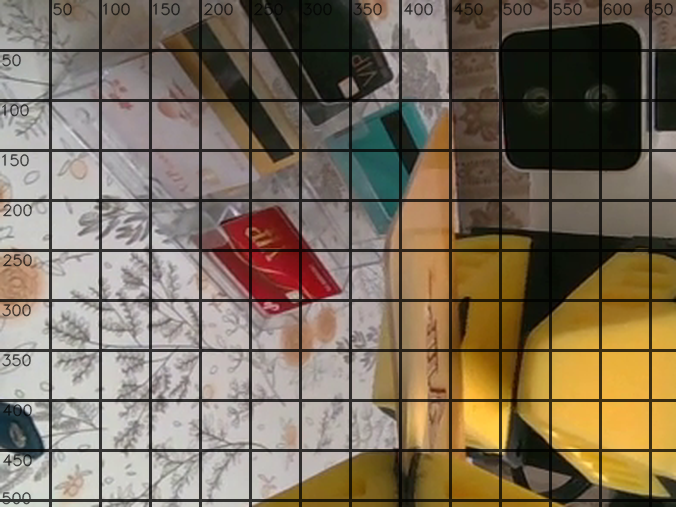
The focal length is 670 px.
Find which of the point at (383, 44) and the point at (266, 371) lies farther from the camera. the point at (383, 44)
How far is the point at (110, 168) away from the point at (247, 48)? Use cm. 9.1cm
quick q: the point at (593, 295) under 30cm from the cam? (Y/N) Y
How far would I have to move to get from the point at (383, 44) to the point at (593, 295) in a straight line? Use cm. 53.3cm
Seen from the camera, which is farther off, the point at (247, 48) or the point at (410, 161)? the point at (410, 161)
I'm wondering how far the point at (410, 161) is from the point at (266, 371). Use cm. 16.7cm
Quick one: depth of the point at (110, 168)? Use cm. 34.6cm
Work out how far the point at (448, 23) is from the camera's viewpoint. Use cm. 84.8cm
